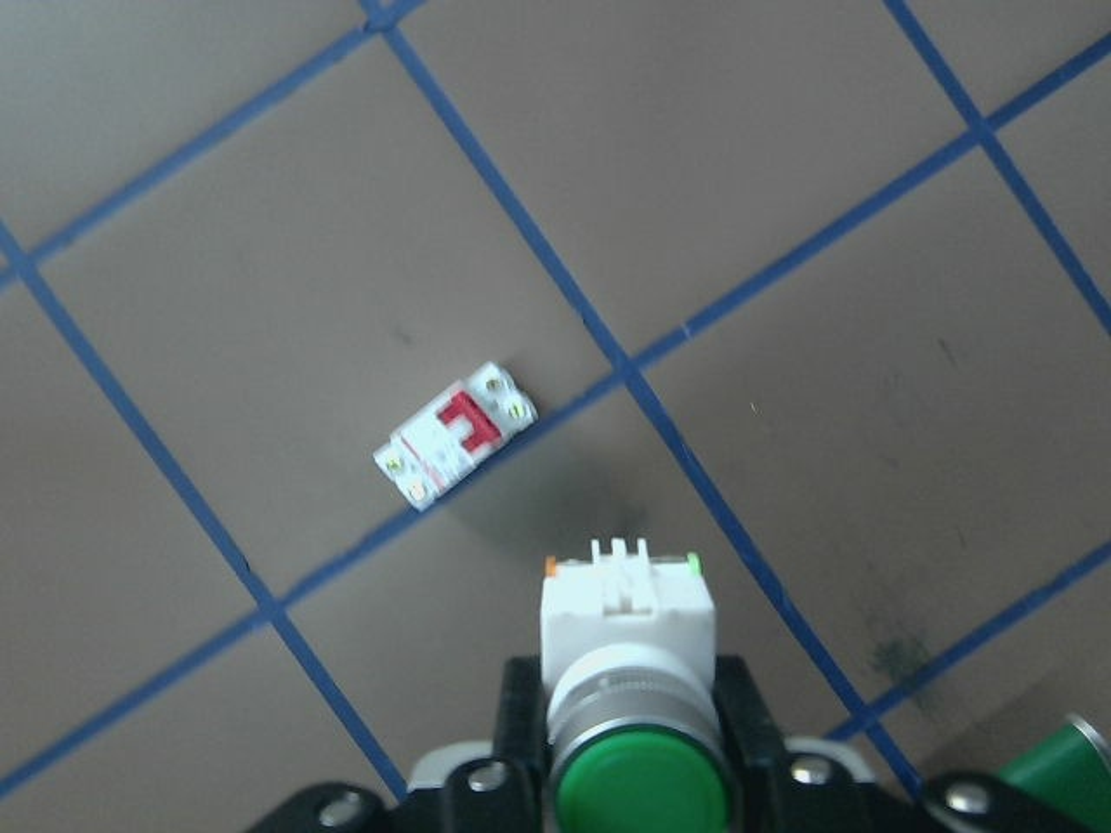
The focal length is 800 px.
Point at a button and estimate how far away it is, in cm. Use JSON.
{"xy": [629, 667], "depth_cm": 13.1}
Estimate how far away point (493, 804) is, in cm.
10.7
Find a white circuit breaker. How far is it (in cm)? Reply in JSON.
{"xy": [455, 432], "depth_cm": 37.8}
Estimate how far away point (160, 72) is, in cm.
44.0
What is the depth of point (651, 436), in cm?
44.9
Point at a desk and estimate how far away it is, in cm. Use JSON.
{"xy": [834, 210], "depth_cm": 44.7}
